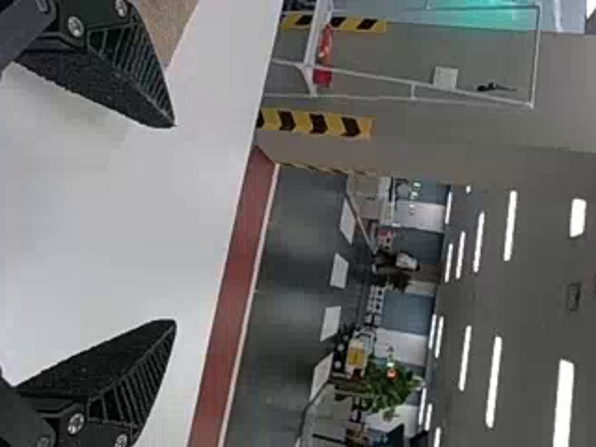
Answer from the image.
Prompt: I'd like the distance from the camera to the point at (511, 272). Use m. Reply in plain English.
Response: It's roughly 5.73 m from the lens.

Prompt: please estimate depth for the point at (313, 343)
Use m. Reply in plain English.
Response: The depth is 5.93 m.

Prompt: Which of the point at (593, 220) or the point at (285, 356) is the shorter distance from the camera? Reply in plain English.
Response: The point at (593, 220) is closer to the camera.

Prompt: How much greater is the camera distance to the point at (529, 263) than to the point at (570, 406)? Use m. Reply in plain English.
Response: Close to 1.62 m.

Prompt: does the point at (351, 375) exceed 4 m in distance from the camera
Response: yes

